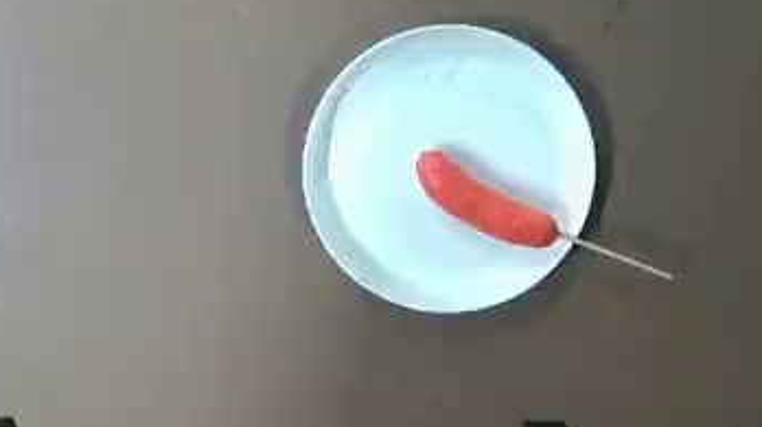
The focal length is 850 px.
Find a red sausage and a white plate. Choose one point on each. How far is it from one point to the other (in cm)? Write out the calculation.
Red sausage: pixel (491, 213), depth ~ 52.4 cm
White plate: pixel (467, 93), depth ~ 54.1 cm
Gap across the image ~ 7.6 cm
Depth gap = 54.1 - 52.4 = 1.7 cm
Straight-line distance = sqrt(gap across the image**2 + depth gap**2) = sqrt(7.6**2 + 1.7**2) = 7.8 cm
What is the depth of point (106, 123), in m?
0.557
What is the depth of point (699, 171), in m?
0.545
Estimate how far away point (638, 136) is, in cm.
54.4
